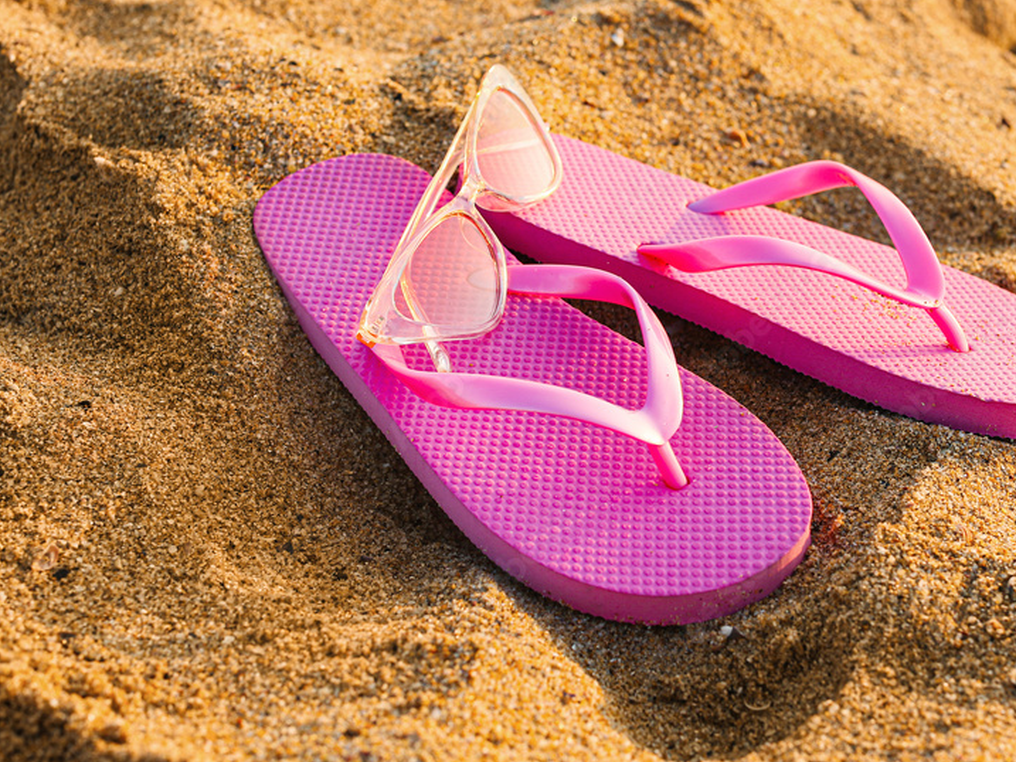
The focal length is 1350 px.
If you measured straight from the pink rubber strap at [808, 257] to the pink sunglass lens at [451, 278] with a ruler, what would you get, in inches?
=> Best guess: 5.0in.
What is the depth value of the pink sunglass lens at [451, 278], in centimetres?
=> 48.0cm from the camera.
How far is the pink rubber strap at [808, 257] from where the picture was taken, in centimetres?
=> Depth: 47.1cm.
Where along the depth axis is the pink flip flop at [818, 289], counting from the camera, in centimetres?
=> The depth is 50.5cm.
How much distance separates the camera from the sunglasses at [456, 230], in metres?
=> Somewhere near 0.489m.
